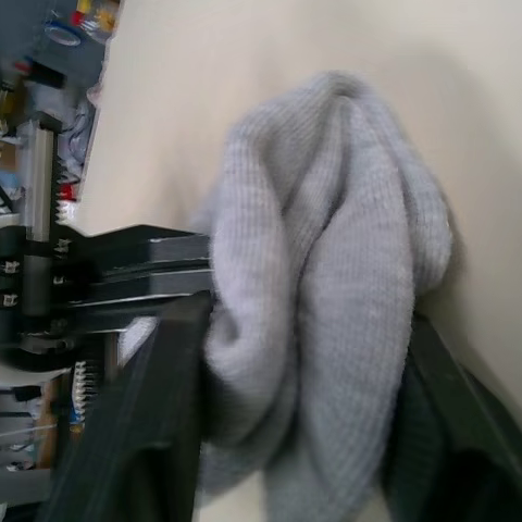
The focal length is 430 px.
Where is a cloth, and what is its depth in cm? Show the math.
Position in the image: (322, 216)
Edge pixels: (241, 479), (371, 91)
Span in pixels = √((371 - 241)² + (479 - 91)²) = 409 px
Real span ≈ 9.2 cm
Distance = focal length × real span / span in pixels = 430 × 9.2 / 409 = 9.7 cm
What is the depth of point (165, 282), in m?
0.12
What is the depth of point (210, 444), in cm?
7.6
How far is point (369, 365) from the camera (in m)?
0.07
